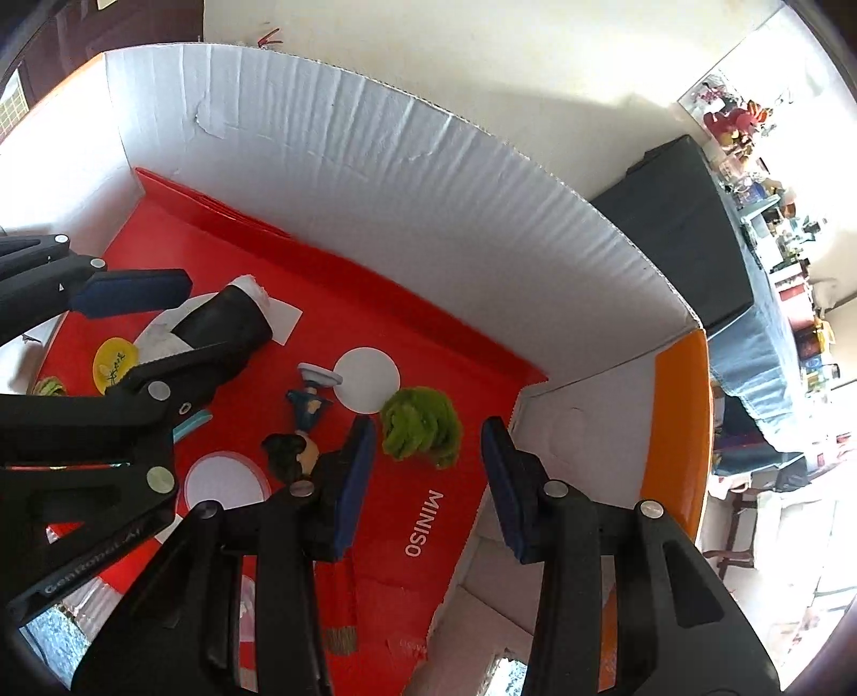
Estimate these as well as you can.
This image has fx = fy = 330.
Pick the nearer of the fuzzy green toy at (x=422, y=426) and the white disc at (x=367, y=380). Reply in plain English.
For the fuzzy green toy at (x=422, y=426) versus the white disc at (x=367, y=380), closer to the camera is the fuzzy green toy.
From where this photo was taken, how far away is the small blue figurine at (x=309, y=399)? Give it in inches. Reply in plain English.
From the lens, the small blue figurine at (x=309, y=399) is about 4.9 in away.
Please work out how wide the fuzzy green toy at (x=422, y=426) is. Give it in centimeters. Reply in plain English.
The physical width of the fuzzy green toy at (x=422, y=426) comes out to 3.5 cm.
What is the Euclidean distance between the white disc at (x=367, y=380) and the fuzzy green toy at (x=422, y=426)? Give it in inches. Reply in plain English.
A string stretched from the white disc at (x=367, y=380) to the fuzzy green toy at (x=422, y=426) would measure 1.5 in.
